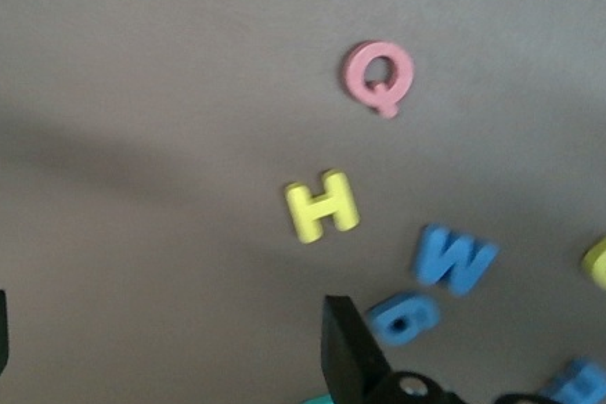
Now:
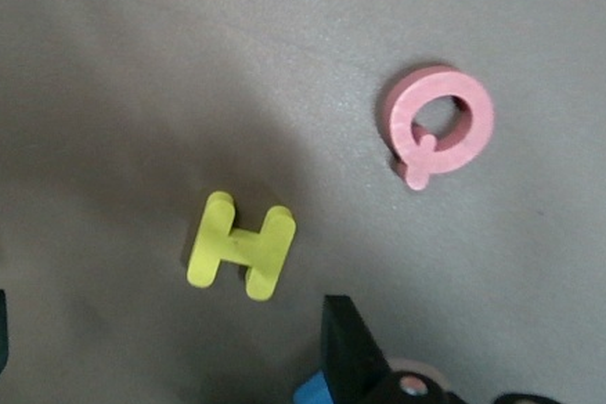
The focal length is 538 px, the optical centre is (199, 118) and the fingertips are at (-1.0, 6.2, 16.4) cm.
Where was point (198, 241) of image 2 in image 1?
[295, 217]
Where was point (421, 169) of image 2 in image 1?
[387, 104]
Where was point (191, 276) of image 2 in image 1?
[304, 239]
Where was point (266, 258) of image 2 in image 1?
[340, 203]
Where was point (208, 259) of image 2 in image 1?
[308, 223]
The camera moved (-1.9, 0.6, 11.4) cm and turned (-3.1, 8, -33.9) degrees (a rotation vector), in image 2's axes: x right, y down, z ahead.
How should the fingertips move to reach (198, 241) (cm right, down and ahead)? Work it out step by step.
Match in image 1: (295, 217)
Lens distortion: small
Without the rotation = (295, 217) rotated by (3.1, -8, 33.9) degrees = (161, 203)
Shift in y = 203 − 241 = -38 px
Pixels from centre = 203 − 118 = 85 px
Depth = (focal length × move down − pixels from centre × move ahead) / shift = (538 × 0.6 − 85 × 11.4) / (-38) = (322.8 − 969) / (-38) = -646.2 / (-38) = 17.0 cm
Right of the camera = (x − centre x) × depth / focal length = (198 − 199) × 17.0 / 538 = 0.0 cm
Down from the camera = (y − centre y) × depth / focal length = (241 − 118) × 17.0 / 538 = 3.9 cm
Offset = (right, down, depth) − fingertips = (0.0, 3.9, 17.0) − (-1.0, 6.2, 16.4) = (1.0, -2.3, 0.6) cm
Would the fingertips close on that exact spot? no
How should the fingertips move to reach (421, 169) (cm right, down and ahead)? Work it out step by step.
Match in image 1: (387, 104)
Lens distortion: small
Without the rotation = (387, 104) rotated by (3.1, -8, 33.9) degrees = (295, 160)
Shift in x = 295 − 421 = -126 px
Pixels from centre = 295 − 199 = 96 px
Depth = (focal length × move right − pixels from centre × move ahead) / shift = (538 × (-1.9) − 96 × 11.4) / (-126) = (-1022.2 − 1094.4) / (-126) = -2116.6 / (-126) = 16.8 cm
Right of the camera = (x − centre x) × depth / focal length = (421 − 199) × 16.8 / 538 = 6.9 cm
Down from the camera = (y − centre y) × depth / focal length = (169 − 118) × 16.8 / 538 = 1.6 cm
Offset = (right, down, depth) − fingertips = (6.9, 1.6, 16.8) − (-1.0, 6.2, 16.4) = (7.9, -4.6, 0.4) cm
Would the fingertips close on that exact spot? no
